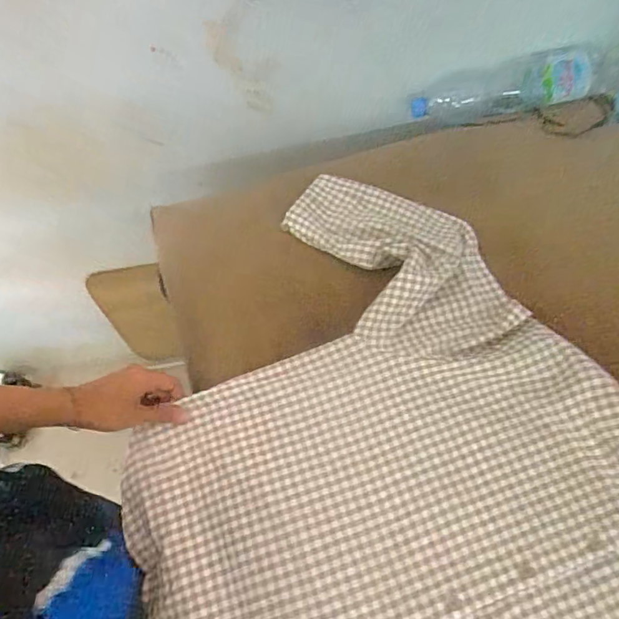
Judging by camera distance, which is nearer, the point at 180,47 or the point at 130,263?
the point at 180,47

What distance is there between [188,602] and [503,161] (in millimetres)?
866

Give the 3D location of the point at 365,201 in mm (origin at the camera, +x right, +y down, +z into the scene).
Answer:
(88, -169, 743)

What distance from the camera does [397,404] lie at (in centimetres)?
57.8

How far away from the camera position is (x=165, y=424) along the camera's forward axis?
0.59 meters

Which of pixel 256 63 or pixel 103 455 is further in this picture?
pixel 103 455

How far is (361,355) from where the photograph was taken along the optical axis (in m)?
0.61

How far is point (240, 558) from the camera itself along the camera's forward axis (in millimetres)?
511

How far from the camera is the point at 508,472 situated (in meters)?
0.53

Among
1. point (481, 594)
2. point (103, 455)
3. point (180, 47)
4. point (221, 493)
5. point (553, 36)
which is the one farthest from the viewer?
point (103, 455)

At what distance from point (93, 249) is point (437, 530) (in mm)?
981

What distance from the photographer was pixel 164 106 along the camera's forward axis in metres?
0.85

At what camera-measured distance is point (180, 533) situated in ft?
1.76

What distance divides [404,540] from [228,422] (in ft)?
0.79

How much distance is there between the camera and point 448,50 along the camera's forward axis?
0.86 metres

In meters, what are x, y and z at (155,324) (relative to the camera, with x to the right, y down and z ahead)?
(-0.437, 0.041, 1.337)

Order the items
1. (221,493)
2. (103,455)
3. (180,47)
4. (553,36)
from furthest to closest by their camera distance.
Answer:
(103,455) → (553,36) → (180,47) → (221,493)

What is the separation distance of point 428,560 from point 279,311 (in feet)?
2.71

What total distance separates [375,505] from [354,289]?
67.1cm

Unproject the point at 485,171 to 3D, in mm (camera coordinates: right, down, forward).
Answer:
(340, -266, 911)

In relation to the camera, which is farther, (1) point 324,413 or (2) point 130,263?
(2) point 130,263

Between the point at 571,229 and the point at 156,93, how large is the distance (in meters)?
0.83

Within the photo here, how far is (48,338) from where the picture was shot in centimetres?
123.8
